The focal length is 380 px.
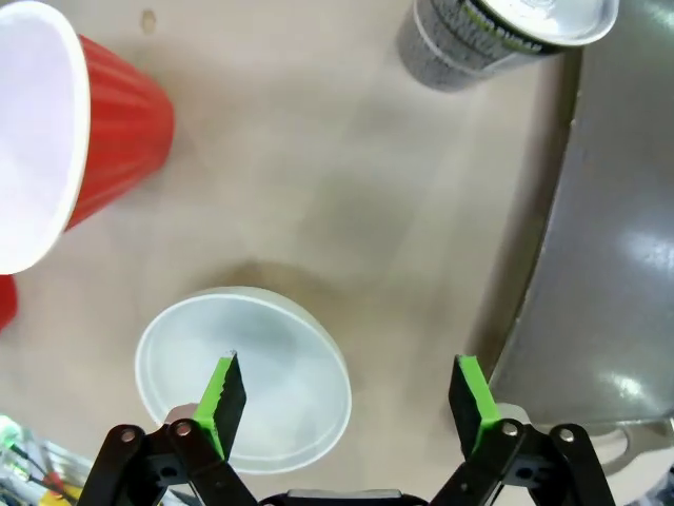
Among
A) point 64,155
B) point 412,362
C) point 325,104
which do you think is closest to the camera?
point 64,155

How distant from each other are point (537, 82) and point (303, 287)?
0.578 ft

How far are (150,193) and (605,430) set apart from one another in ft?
1.25

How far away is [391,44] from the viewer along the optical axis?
0.17m

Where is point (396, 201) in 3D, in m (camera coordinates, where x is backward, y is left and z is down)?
(-0.198, -0.028, -0.031)

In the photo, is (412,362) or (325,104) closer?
(325,104)

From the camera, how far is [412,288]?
0.696 ft

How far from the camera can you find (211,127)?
0.612 ft

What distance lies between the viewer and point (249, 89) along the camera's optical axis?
7.12 inches

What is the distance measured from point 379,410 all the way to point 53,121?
23.6cm

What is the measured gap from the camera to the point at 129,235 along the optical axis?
0.667 feet

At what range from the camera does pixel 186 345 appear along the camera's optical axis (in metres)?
0.21

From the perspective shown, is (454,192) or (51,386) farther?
(51,386)

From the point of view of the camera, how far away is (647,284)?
0.21 meters

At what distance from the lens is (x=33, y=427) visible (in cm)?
26.0

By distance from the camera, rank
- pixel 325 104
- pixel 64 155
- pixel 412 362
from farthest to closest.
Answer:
pixel 412 362, pixel 325 104, pixel 64 155

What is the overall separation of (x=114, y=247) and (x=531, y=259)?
0.823ft

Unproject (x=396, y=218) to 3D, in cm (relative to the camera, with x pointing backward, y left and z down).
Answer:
(-20.1, -2.9, -2.3)

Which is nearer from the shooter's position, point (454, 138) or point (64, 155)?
point (64, 155)

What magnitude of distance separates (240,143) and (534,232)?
0.561 feet

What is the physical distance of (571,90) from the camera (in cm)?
17.8

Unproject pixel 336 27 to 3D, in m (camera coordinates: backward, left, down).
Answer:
(-0.171, 0.003, -0.120)

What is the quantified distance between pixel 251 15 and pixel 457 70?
0.374 feet
